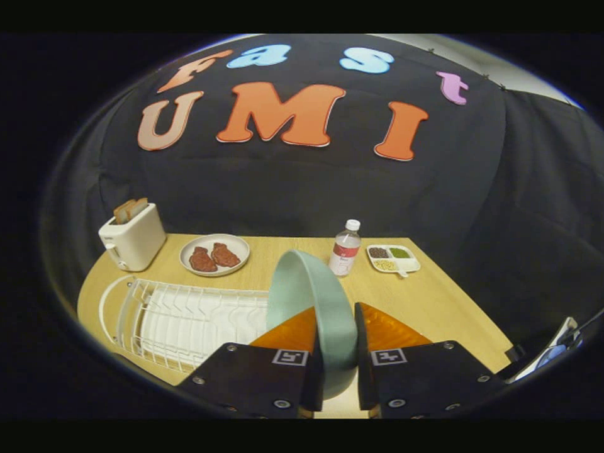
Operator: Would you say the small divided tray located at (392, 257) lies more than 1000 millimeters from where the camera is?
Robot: no
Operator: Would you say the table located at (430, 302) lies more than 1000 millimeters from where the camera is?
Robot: no
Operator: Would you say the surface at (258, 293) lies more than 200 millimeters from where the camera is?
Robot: yes
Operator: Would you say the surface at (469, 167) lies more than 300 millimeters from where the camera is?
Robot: yes
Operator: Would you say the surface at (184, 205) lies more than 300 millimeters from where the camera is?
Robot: yes
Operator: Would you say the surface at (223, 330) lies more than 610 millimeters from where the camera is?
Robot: no
